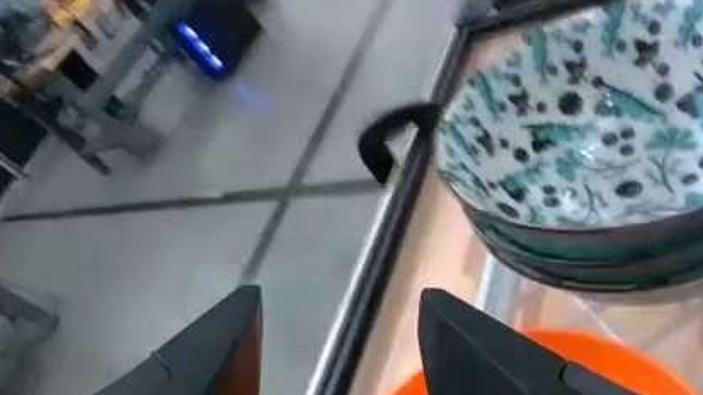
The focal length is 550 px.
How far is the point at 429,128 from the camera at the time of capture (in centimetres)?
57.9

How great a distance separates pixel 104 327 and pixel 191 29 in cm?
191.8

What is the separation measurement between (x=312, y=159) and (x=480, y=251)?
6.541ft

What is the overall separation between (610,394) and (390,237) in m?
0.471

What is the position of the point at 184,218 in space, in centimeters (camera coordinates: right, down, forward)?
(-84.7, 10.8, 272.9)

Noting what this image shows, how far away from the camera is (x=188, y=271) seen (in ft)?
7.814

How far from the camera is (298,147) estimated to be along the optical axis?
2579 mm

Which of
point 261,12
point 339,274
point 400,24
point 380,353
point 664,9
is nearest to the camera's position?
point 664,9

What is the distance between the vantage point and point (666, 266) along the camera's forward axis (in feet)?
0.556

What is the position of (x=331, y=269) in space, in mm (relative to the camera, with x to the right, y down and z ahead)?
(-74, 252, 1908)

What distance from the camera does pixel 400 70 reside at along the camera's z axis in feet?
8.276

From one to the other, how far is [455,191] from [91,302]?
9.489 feet

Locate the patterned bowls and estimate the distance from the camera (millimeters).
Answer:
[645,121], 235 millimeters

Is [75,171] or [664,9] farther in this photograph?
[75,171]

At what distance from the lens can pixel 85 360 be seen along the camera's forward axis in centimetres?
236.1

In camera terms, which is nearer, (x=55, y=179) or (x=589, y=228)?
(x=589, y=228)

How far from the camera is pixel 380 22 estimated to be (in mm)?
2939

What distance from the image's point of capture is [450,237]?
0.513 meters
